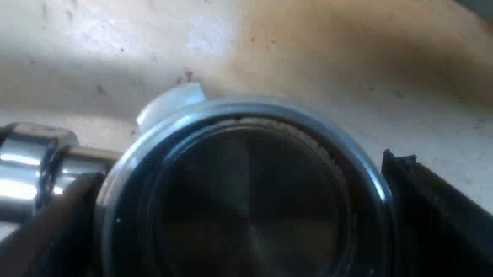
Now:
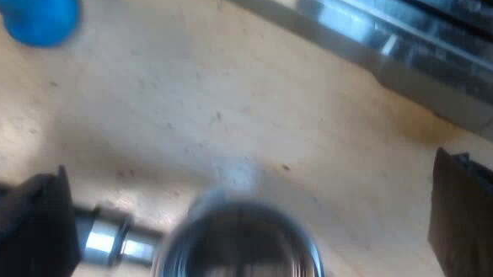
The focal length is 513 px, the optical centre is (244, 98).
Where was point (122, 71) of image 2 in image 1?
out of view
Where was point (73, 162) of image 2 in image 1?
out of view
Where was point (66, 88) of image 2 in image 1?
out of view
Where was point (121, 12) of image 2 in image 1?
out of view
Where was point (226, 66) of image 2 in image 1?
out of view
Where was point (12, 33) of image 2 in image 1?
out of view
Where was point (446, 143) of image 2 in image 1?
out of view
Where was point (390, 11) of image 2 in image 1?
out of view
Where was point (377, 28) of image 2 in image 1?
out of view
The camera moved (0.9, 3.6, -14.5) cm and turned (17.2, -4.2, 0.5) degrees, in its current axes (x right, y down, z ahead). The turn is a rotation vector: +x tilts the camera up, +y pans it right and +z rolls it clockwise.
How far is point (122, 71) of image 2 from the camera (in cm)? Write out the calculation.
Same point in image 1: out of view, so can't triangulate
Depth by eye ≈ 33.3 cm
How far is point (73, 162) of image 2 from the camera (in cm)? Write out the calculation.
Same point in image 1: out of view, so can't triangulate
Depth by eye ≈ 33.2 cm
